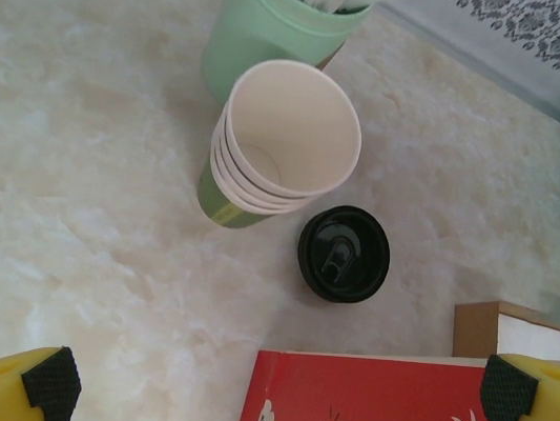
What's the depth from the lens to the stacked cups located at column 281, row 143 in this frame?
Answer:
33.1 centimetres
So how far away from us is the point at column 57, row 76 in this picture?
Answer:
35.7 centimetres
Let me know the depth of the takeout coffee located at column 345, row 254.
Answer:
39.8 centimetres
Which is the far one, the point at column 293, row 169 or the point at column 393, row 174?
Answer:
The point at column 393, row 174
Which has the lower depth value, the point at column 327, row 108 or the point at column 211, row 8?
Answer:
The point at column 327, row 108
